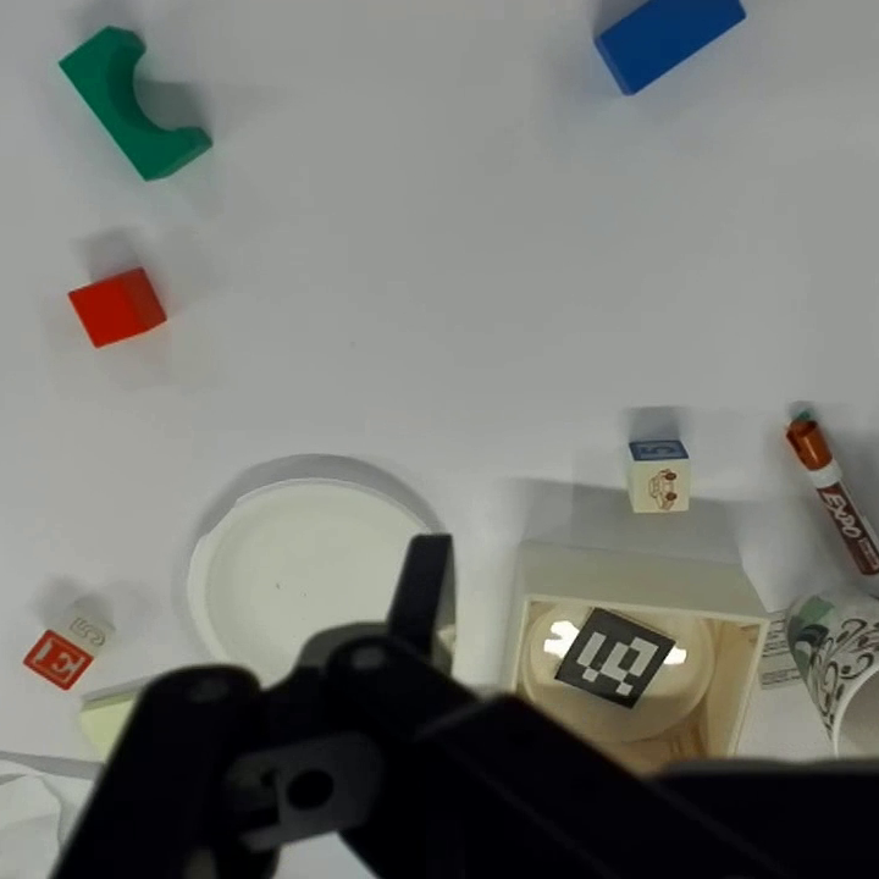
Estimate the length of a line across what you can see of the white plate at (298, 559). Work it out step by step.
True size ≈ 14.2 cm
Opposite edges: (197, 626), (401, 505)
Size in the image = √((401 − 197)² + (626 − 505)²) = 237 px
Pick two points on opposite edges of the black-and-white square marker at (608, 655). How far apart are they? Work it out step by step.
True size ≈ 5.5 cm
Opposite edges: (574, 640), (653, 676)
Size in the image = √((653 − 574)² + (676 − 640)²) = 87 px
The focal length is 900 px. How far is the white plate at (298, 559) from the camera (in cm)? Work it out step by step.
Depth = focal length × true size ÷ size in the image = 900 × 14.2 ÷ 237 = 53.9 cm
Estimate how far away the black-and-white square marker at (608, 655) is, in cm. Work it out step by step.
Depth = focal length × true size ÷ size in the image = 900 × 5.5 ÷ 87 = 56.9 cm
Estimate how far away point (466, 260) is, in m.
0.465
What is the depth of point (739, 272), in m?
0.469
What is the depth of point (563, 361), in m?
0.484
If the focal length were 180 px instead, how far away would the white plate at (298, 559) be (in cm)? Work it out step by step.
Depth = focal length × true size ÷ size in the image = 180 × 14.2 ÷ 237 = 10.8 cm
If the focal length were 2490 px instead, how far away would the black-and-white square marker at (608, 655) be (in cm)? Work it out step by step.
Depth = focal length × true size ÷ size in the image = 2490 × 5.5 ÷ 87 = 157.4 cm
